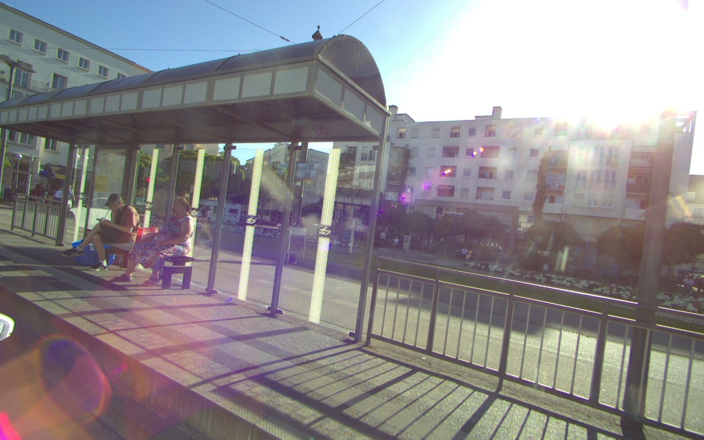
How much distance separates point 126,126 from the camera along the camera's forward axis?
6552 millimetres

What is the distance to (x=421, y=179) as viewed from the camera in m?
55.3

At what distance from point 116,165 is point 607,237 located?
4350 cm

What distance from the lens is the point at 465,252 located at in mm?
31431

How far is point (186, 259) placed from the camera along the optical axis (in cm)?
540

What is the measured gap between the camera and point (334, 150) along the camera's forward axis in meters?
4.43

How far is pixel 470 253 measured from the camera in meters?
31.3

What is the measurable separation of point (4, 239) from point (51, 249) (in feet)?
4.66

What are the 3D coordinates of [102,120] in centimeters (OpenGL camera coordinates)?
(-351, 147, -506)

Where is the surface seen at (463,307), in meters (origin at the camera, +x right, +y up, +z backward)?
(2.70, -1.83, -8.90)

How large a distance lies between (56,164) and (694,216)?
95.3m

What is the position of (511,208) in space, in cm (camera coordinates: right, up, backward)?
(2118, 274, -4857)

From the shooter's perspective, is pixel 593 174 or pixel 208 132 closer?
pixel 208 132

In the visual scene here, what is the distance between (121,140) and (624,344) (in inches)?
406

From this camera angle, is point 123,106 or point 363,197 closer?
point 123,106

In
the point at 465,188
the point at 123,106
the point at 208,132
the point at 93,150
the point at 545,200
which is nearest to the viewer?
the point at 123,106

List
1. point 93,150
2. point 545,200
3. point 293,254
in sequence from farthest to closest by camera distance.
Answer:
point 545,200 > point 293,254 > point 93,150

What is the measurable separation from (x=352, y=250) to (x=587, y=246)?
36.6 meters

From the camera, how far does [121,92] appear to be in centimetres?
449

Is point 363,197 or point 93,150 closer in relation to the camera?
point 93,150

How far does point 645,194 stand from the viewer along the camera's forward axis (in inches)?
1623

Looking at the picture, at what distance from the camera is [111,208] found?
5925 mm

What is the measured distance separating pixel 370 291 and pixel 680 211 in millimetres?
47032
